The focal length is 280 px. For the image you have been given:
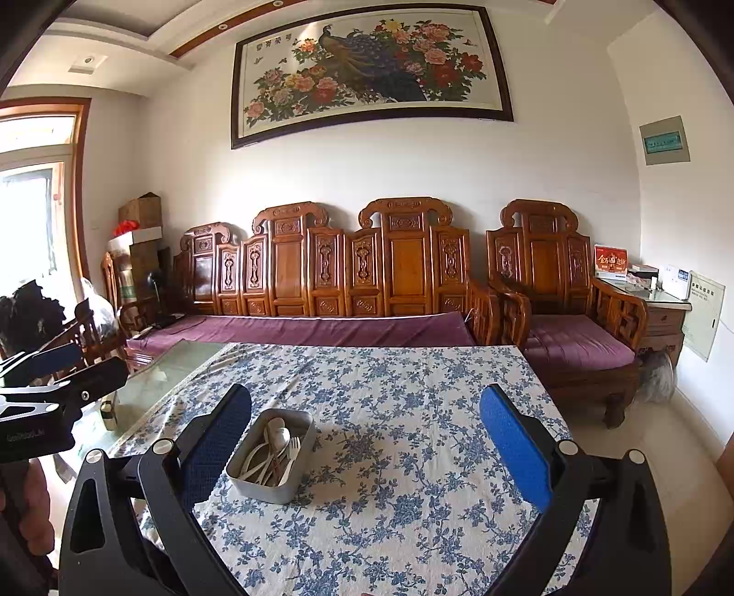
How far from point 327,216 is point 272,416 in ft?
4.20

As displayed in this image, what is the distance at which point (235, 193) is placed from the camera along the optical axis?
5.475 ft

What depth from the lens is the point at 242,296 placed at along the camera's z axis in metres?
1.74

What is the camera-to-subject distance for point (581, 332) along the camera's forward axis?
1.08 metres

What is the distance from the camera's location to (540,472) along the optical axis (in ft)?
0.20

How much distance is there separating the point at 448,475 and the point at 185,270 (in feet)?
7.05

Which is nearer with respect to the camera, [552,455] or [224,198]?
[552,455]

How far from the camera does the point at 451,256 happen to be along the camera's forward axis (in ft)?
4.84

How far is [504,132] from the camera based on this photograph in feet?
4.15

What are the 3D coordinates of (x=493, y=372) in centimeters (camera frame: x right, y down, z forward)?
(36.4, 17.9, 73.5)

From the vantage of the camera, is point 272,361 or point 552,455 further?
point 272,361

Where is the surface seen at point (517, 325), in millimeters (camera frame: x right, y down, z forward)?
(605, 63, 1013)

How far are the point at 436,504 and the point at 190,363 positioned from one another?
3.017ft

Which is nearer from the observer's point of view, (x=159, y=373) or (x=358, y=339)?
(x=159, y=373)

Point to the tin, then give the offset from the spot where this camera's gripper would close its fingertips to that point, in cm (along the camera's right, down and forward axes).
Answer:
[271,455], offset (-18.5, 24.9, 34.8)

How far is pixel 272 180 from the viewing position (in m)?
1.60

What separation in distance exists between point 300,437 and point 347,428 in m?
0.10

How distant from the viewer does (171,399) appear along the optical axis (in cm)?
66.2
